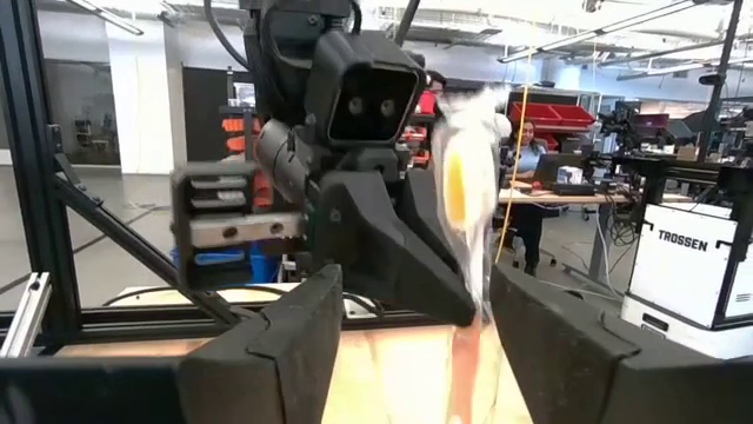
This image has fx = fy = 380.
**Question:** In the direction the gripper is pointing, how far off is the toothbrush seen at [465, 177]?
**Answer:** 2.3 cm.

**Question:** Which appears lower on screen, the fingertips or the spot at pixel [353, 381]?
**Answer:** The spot at pixel [353, 381].

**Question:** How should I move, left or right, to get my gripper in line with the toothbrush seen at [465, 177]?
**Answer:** Right.

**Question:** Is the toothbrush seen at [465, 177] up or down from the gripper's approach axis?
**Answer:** Up.

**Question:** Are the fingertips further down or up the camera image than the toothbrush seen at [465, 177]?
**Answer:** Down.

